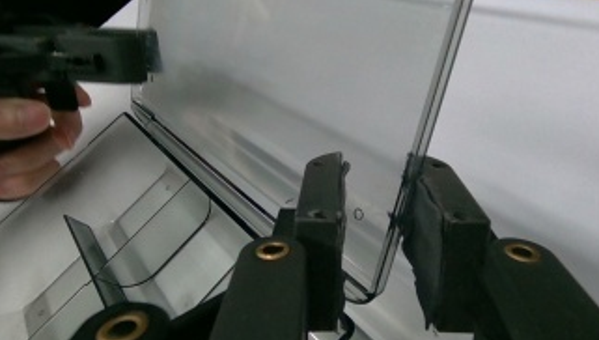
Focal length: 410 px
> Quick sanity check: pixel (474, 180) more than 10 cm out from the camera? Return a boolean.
True
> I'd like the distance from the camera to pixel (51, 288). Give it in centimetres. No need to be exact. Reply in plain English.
Seen from the camera, pixel (51, 288) lies at a depth of 24 cm.
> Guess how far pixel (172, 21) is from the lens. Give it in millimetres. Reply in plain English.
Pixel (172, 21) sits 202 mm from the camera.
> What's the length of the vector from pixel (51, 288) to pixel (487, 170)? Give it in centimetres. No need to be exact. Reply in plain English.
Pixel (487, 170) lies at a distance from pixel (51, 288) of about 23 cm.
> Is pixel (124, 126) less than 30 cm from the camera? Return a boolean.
True
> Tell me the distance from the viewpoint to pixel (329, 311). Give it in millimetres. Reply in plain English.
The z-distance from the camera to pixel (329, 311) is 76 mm.
